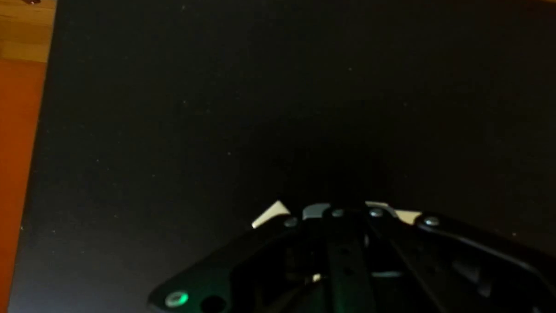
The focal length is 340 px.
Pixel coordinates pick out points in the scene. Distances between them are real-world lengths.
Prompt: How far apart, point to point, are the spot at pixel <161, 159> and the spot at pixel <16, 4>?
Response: 130.5cm.

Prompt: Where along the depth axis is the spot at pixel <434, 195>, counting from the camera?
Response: 17.6cm.

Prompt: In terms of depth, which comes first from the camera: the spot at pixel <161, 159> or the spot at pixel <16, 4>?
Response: The spot at pixel <161, 159>.

